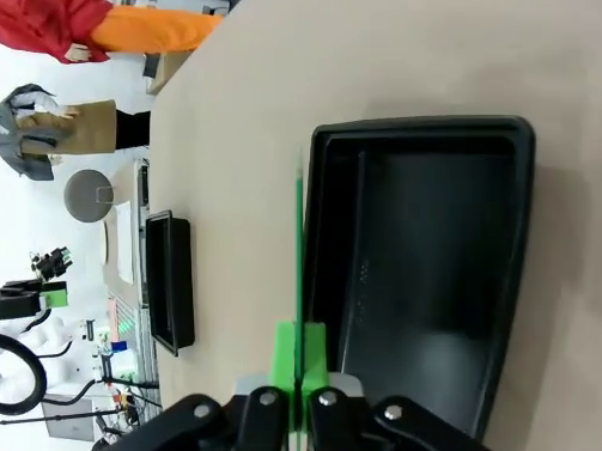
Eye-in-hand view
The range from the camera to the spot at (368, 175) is 0.257 meters.
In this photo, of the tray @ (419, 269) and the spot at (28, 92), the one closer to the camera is the tray @ (419, 269).
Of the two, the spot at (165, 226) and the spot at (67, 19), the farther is the spot at (67, 19).
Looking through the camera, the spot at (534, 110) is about 0.164 meters away.
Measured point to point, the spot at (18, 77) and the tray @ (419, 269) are 3.239 meters apart.
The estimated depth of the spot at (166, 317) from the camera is 0.627 meters.
